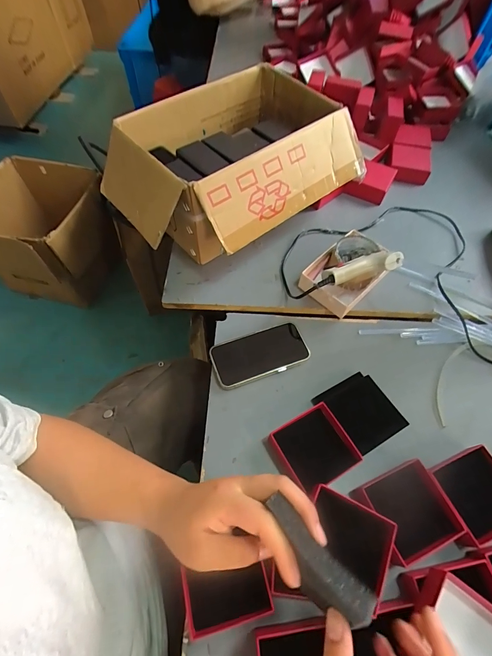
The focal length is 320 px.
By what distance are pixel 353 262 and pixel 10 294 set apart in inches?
64.49

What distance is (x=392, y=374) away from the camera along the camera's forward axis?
499mm

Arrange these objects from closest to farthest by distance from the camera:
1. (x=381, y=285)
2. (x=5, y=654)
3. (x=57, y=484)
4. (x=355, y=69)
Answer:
(x=5, y=654), (x=57, y=484), (x=381, y=285), (x=355, y=69)

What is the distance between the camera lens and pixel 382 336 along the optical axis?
0.530m

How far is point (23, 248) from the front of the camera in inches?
44.47

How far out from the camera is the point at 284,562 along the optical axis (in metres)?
0.206

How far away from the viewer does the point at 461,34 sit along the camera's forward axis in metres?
0.913

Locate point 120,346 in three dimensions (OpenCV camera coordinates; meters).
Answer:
(-0.580, 0.086, 1.459)

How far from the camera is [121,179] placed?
1.759 ft

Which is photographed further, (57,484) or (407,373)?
(407,373)

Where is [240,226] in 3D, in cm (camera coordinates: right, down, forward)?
(-0.9, -15.6, 49.5)

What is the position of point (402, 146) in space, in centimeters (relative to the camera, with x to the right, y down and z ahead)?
(37.5, -43.5, 77.9)

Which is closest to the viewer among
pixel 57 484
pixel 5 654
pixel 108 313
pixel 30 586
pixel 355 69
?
pixel 5 654

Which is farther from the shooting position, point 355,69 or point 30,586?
point 355,69

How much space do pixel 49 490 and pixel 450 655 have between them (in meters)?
0.317

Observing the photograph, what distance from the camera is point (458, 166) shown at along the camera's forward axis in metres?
0.934

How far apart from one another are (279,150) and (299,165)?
4.6cm

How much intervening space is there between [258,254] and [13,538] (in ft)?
1.704

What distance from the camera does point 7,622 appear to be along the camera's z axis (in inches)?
7.89

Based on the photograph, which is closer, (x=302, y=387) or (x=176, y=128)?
(x=302, y=387)

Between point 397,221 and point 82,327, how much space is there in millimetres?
1338

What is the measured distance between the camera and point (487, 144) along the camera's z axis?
890 mm

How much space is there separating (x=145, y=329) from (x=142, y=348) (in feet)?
0.298
